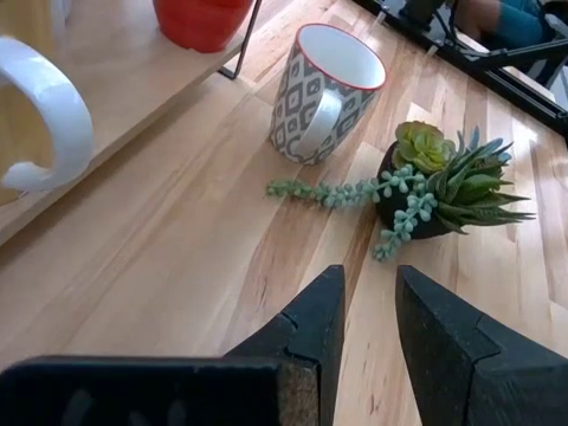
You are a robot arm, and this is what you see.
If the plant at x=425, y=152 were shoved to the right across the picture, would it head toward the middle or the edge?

the edge

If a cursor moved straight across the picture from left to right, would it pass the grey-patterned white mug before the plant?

yes

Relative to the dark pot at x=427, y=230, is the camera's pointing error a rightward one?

no

